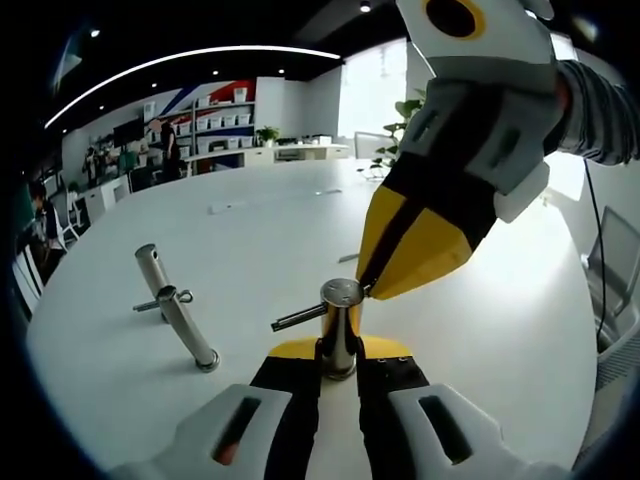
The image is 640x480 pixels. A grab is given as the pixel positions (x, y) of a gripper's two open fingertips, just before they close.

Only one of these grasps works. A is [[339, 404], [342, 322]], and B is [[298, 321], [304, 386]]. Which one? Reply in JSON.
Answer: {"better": "B", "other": "misses"}

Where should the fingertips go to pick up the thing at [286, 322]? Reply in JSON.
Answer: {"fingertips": [[290, 333], [296, 372]]}

